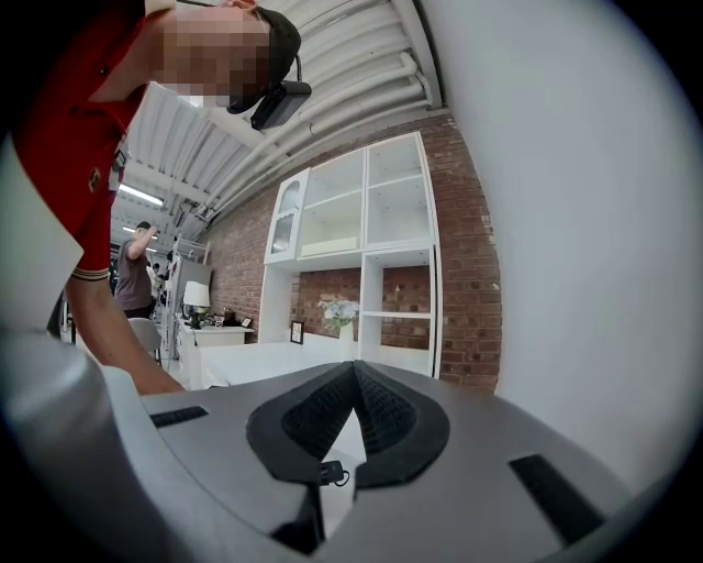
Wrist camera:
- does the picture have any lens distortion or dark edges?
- yes, it has a fisheye look with curved lines and black corners.
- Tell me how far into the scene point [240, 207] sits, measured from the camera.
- 2323 millimetres
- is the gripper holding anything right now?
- no, there's nothing held between its black fingers, though a small black item with a cord is visible past them.
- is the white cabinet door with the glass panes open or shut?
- it looks shut.
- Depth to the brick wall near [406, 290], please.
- 885 millimetres
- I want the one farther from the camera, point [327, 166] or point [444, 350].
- point [327, 166]
